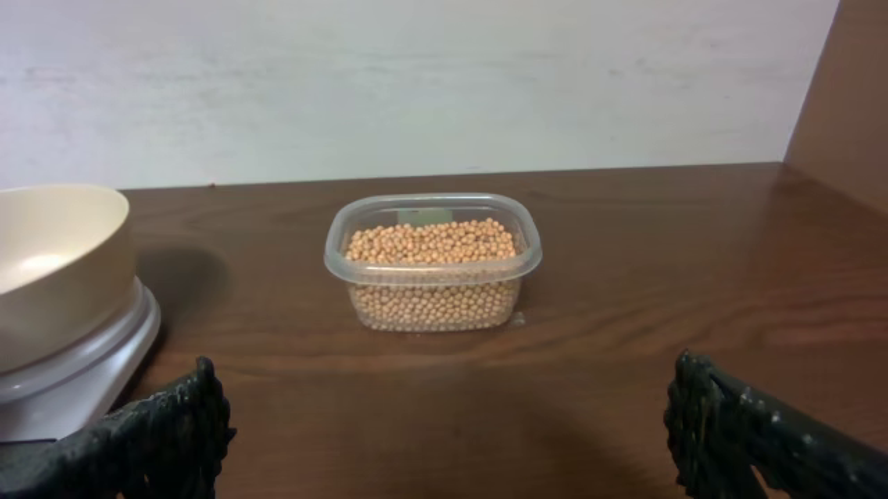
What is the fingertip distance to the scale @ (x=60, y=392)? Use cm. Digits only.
30

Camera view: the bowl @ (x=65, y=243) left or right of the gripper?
left

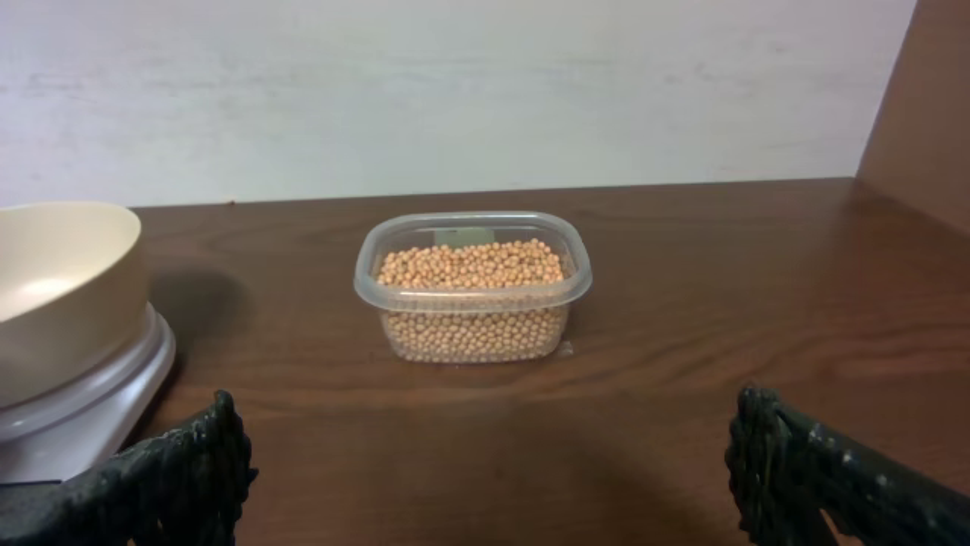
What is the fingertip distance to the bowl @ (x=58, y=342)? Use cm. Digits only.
28

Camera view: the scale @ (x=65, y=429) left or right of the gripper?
left

